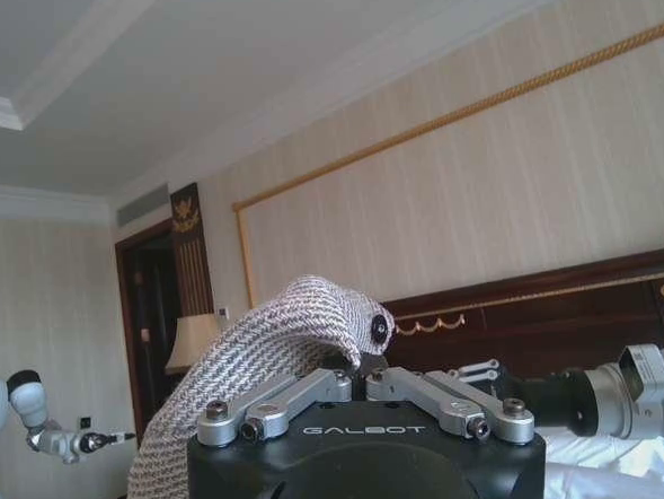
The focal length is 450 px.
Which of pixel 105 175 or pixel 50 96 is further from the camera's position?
pixel 105 175

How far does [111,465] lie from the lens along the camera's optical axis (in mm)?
3365

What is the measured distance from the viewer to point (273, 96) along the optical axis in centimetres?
268.8

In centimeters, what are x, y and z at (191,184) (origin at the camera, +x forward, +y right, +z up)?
(318.0, -101.0, 46.4)

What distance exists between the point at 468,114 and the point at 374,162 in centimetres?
51.4

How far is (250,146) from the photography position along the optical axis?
9.313ft

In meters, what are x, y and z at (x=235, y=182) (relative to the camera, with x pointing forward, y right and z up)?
(2.935, -0.640, 0.441)

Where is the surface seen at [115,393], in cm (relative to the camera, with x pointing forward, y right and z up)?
(351.8, -175.0, -116.3)

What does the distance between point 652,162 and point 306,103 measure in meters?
1.709

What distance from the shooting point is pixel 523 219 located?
1891 mm

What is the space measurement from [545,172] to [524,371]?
83.1 cm

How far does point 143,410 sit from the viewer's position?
11.645 feet

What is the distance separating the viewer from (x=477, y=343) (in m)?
1.935

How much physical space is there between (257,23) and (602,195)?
5.357ft

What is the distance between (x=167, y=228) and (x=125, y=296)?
80.2 cm

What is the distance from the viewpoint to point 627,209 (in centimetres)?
167.9

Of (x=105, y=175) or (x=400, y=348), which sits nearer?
(x=400, y=348)

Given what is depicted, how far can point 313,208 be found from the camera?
2.542 meters

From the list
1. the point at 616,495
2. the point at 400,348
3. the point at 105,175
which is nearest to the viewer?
the point at 616,495

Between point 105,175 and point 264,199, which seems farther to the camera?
point 105,175

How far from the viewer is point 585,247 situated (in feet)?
5.755

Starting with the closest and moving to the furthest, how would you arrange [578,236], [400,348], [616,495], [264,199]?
[616,495] < [578,236] < [400,348] < [264,199]

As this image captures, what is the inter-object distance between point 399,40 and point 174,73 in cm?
115.4
